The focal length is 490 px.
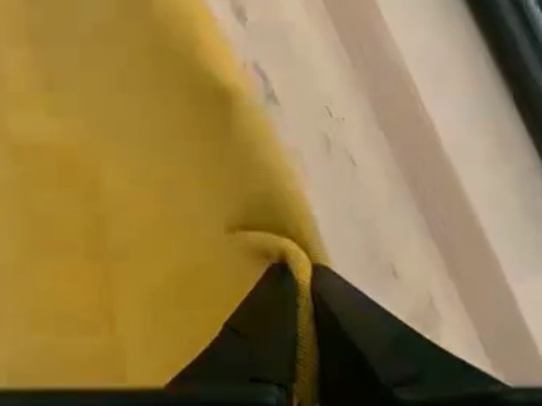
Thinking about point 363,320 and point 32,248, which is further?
point 32,248

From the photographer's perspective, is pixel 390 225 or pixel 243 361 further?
pixel 390 225

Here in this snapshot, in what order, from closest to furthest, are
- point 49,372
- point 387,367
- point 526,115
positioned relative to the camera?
point 387,367
point 49,372
point 526,115

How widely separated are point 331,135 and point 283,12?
0.068 metres

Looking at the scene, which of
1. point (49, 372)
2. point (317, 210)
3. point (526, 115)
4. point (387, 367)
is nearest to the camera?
point (387, 367)

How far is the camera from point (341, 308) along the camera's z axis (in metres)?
0.081

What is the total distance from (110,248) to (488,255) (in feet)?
0.613

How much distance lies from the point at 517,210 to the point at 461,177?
36 millimetres

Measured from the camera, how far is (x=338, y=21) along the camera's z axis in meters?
0.253

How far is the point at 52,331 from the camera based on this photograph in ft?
0.654

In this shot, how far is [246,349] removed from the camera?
0.066 metres

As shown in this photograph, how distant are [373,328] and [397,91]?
204mm

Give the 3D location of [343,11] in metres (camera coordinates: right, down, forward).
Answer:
(0.038, -0.100, 0.255)

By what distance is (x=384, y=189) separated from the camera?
24.7 cm

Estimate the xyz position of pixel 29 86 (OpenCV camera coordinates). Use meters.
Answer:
(-0.108, -0.052, 0.211)

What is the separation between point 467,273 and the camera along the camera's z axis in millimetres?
251

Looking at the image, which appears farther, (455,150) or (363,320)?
(455,150)

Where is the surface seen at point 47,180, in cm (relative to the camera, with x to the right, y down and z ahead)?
(-9.7, -1.0, 20.7)

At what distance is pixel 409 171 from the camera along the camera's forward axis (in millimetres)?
251

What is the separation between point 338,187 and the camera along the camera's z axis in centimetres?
24.2

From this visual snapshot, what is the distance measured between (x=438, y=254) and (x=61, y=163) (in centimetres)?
18.5

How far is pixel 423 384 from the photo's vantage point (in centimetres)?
5.7

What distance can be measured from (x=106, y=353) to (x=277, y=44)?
16.6 centimetres
